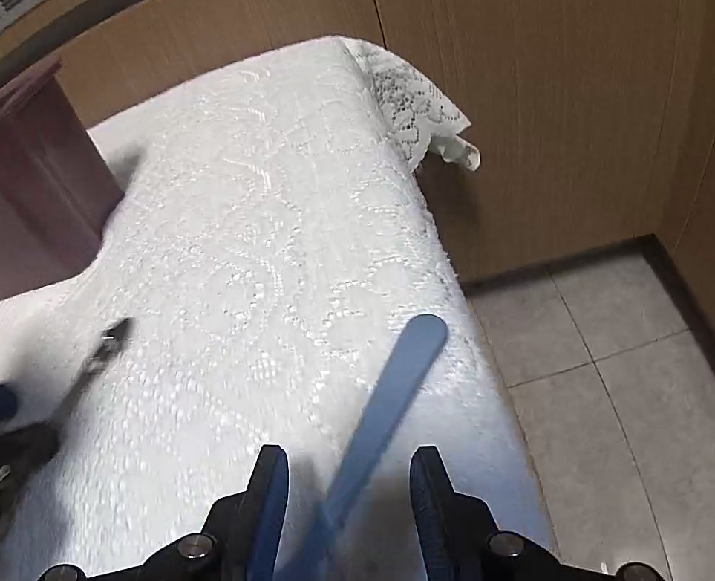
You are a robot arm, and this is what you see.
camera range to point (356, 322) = 6.5 inches
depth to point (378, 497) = 4.9 inches
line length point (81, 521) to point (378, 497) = 4.6 inches
